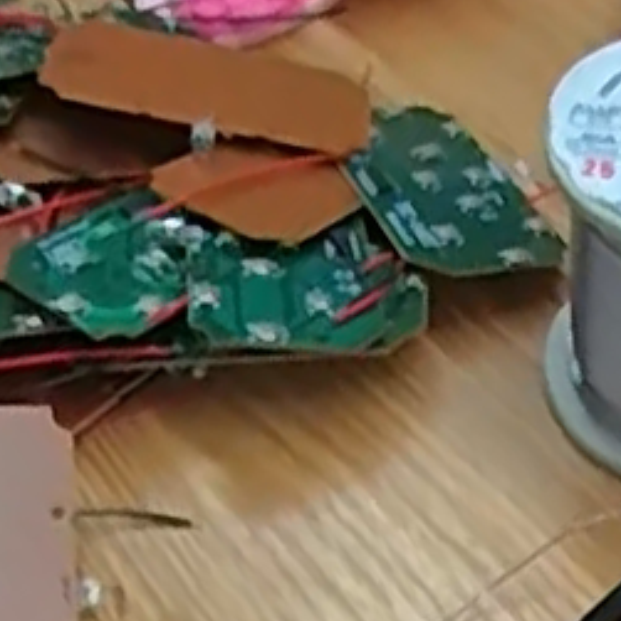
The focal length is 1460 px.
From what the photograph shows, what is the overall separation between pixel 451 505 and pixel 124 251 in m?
0.088

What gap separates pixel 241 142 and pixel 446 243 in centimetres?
5.5

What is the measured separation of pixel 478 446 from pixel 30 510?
0.085 metres

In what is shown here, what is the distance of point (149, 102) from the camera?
32.7 cm

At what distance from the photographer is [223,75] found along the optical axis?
13.46 inches

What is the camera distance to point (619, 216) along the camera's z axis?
0.773 ft

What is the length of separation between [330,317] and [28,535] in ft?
0.226

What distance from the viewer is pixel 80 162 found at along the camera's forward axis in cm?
34.5

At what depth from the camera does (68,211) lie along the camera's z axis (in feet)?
1.061

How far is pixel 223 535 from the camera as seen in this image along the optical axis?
279 millimetres

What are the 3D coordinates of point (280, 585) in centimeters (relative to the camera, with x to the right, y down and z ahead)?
(-0.5, 5.0, 26.7)

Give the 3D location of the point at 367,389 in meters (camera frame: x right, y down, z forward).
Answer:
(0.012, 0.016, 0.303)

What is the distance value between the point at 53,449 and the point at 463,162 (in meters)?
0.118

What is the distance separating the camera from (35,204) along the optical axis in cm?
32.3

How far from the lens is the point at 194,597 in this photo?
0.879 feet

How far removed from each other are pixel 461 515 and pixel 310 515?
2.9 cm

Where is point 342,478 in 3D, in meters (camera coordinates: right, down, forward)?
(0.006, 0.033, 0.289)

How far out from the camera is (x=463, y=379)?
302 millimetres
